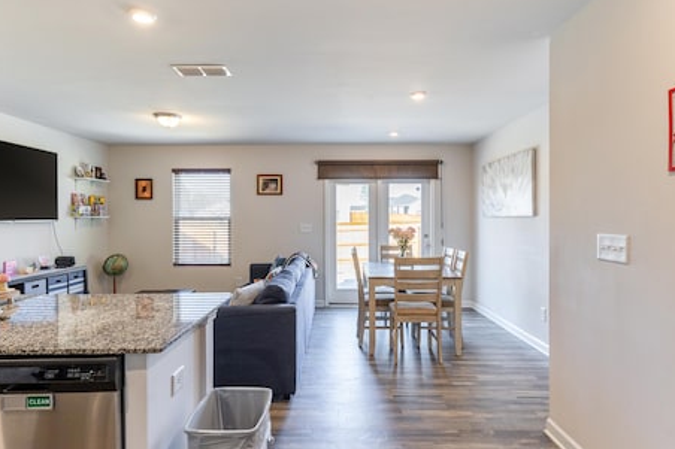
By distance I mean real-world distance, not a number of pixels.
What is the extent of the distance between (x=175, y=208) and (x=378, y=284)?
3.62 m

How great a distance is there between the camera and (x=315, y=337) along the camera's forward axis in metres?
4.97

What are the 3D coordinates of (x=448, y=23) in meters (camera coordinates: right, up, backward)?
(0.61, 1.11, -2.49)

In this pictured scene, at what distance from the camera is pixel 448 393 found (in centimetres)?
346

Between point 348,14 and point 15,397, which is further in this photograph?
point 348,14

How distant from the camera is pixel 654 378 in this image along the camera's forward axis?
1.89m

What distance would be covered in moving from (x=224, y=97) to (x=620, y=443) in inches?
142

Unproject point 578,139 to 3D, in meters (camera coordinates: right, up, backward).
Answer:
(1.26, 0.45, -2.41)

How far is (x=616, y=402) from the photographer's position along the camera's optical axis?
7.04ft

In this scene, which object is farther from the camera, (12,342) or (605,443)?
(605,443)

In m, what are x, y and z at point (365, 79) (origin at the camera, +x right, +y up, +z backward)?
(0.21, 1.11, -3.46)

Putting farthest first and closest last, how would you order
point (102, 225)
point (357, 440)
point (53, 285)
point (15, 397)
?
point (102, 225), point (53, 285), point (357, 440), point (15, 397)

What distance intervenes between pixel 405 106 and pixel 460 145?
2495mm

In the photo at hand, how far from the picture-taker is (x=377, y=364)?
4.10m

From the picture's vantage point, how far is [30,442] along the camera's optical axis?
58.3 inches

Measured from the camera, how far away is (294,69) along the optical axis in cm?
320

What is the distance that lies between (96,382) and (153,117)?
3.79 metres

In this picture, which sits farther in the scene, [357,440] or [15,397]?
[357,440]

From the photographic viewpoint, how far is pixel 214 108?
4.33 meters

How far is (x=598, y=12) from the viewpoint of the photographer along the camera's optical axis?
7.29ft

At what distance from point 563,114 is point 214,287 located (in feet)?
17.2

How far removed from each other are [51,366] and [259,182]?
5.16 meters

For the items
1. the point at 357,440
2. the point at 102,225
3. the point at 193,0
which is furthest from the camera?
the point at 102,225
